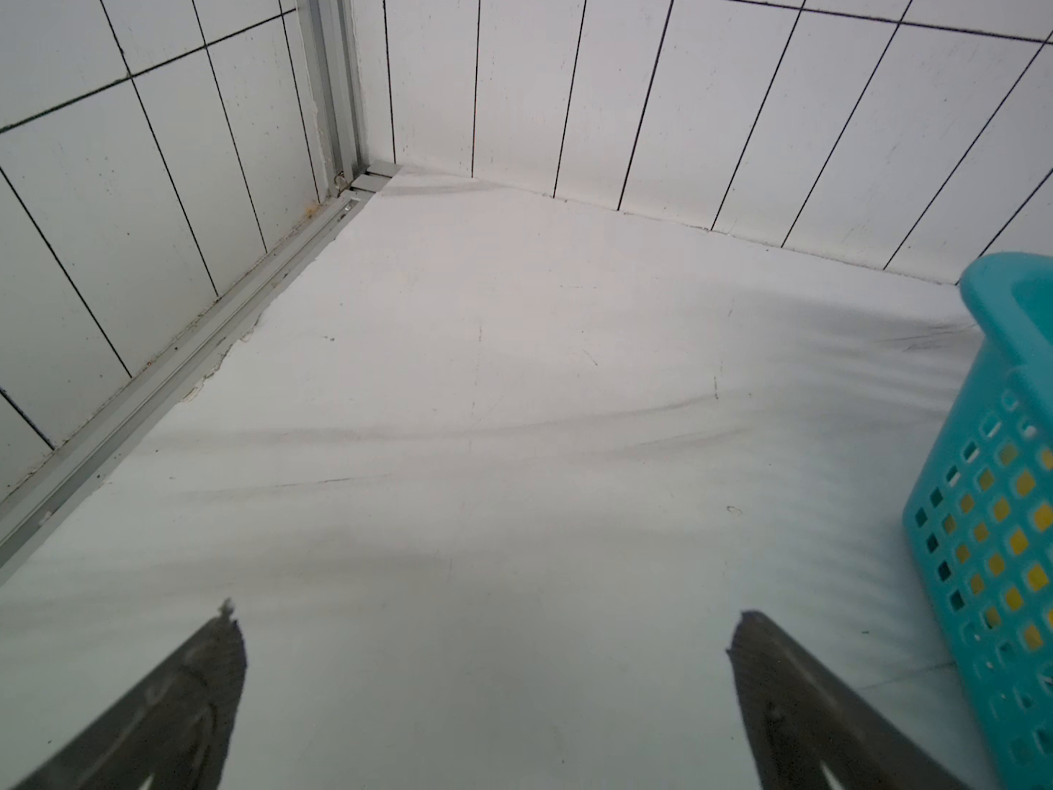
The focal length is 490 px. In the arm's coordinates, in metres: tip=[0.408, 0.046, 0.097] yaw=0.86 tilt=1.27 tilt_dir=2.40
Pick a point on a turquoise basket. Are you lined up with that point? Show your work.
Turquoise basket: at (1027, 500)
Where the gripper would land if it went straight down: (453, 729)
Offset right in the image: about 0.173 m
Offset up in the image: about 0.044 m
Image right, in the arm's axes = (cos(yaw), sin(yaw)) = (cos(0.86), sin(0.86)) = (0.652, 0.758)
Image up, in the arm's axes = (-sin(yaw), cos(yaw)) = (-0.758, 0.652)
Move = offset right * image right + offset up * image up = 0.173 * (0.652, 0.758) + 0.044 * (-0.758, 0.652) = (0.079, 0.160) m
Goal = tip + move = (0.408, 0.046) + (0.079, 0.160) = (0.487, 0.206) m
Length of the move = sqrt(0.079^2 + 0.160^2) = 0.178 m
Lined up (within 0.02 m)? 0.178 >= 0.02, so no
